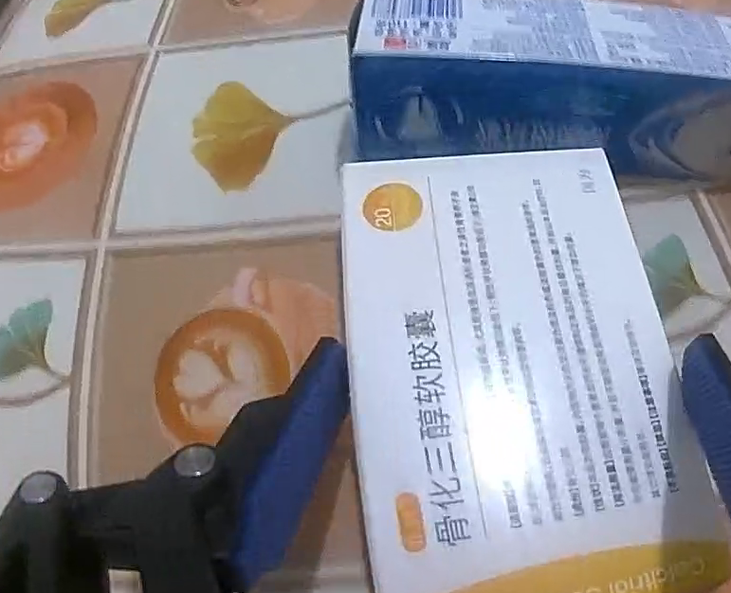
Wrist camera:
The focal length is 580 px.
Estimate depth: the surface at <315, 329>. 161mm
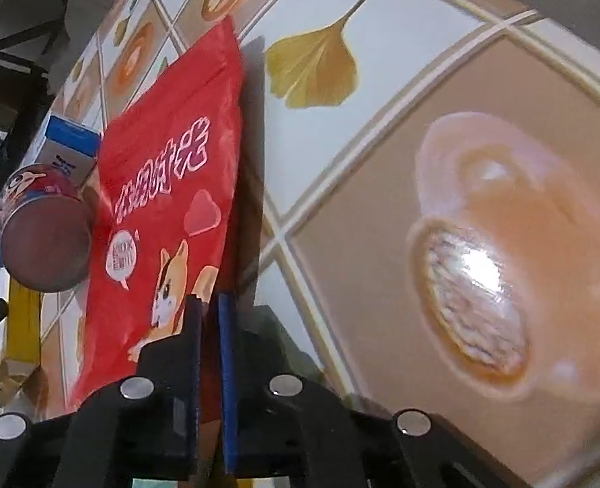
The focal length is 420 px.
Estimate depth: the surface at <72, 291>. 244mm
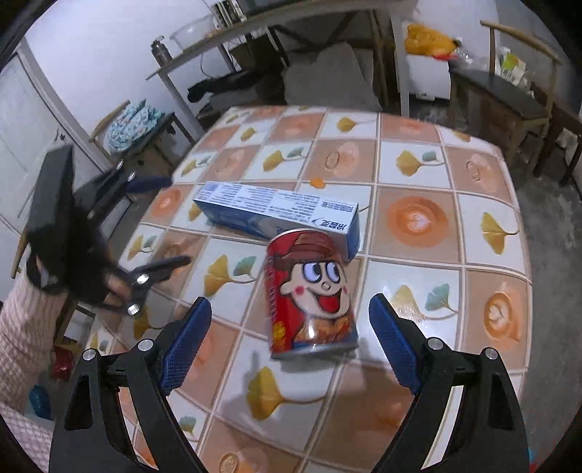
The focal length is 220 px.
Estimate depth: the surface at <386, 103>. 1141mm
